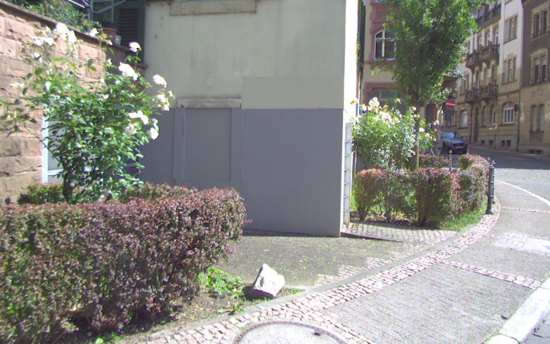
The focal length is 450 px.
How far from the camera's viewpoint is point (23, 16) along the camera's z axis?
431cm

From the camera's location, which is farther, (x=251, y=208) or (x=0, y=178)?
(x=251, y=208)

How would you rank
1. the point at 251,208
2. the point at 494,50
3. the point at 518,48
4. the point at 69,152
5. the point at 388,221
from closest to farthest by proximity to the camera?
the point at 69,152
the point at 251,208
the point at 388,221
the point at 518,48
the point at 494,50

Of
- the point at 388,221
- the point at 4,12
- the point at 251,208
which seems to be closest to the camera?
the point at 4,12

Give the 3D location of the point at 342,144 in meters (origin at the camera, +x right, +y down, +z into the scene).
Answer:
(0.93, -0.36, 6.22)

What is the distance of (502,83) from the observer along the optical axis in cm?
3955

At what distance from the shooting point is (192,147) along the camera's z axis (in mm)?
6649

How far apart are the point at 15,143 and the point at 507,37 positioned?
4285cm

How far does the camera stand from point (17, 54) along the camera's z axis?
425 cm

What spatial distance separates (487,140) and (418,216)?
132 feet

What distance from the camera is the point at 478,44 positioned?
45.0 m

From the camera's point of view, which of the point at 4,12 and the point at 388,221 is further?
the point at 388,221

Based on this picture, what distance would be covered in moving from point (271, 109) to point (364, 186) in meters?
2.04

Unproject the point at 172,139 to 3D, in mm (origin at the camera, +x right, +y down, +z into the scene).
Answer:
(-1535, -468, 6685)

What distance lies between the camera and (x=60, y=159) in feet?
11.0

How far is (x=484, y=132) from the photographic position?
43.5 m

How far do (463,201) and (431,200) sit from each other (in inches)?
29.7

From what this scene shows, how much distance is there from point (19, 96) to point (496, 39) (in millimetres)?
45075

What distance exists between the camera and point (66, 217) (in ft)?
14.2

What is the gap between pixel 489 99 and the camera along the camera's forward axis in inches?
1656

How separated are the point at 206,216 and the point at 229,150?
1.00 metres

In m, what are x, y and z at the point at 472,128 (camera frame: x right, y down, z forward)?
(19.97, -4.31, 46.16)

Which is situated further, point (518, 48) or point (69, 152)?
point (518, 48)
